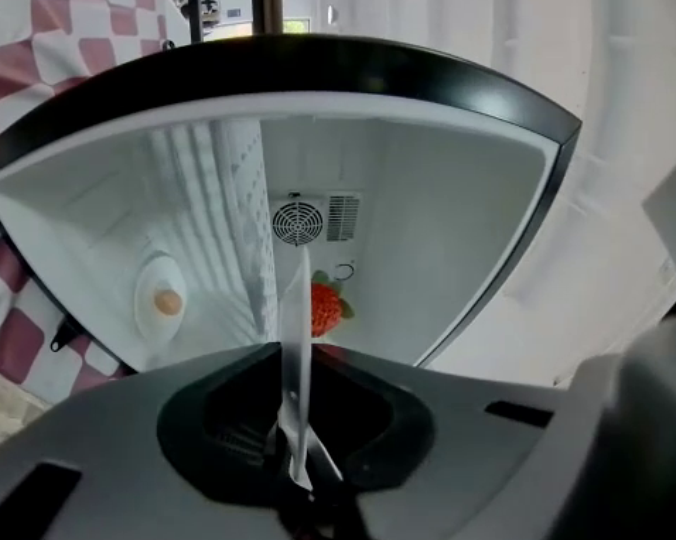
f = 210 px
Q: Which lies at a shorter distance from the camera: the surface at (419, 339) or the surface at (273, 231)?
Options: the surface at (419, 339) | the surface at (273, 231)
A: the surface at (419, 339)
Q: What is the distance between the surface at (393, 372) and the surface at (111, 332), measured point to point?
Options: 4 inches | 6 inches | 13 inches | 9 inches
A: 13 inches
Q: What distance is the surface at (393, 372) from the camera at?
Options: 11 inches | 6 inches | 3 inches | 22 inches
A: 3 inches
